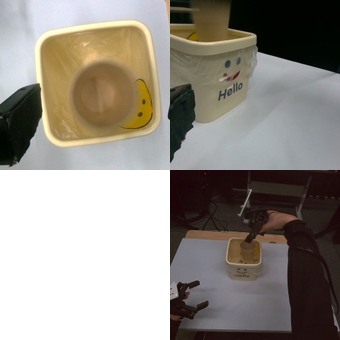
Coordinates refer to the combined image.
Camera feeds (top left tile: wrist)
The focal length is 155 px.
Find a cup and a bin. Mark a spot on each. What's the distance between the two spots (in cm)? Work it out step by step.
Cup: at (102, 93), depth ≈ 33.8 cm
Bin: at (46, 88), depth ≈ 20.9 cm
Difference across the image ≈ 8.7 cm
Depth difference = 33.8 - 20.9 = 12.9 cm
Distance = √(difference across the image² + depth difference²) = √(8.7² + 12.9²) = 15.6 cm
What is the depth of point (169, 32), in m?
0.355
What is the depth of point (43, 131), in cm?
34.2
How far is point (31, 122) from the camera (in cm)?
7.9
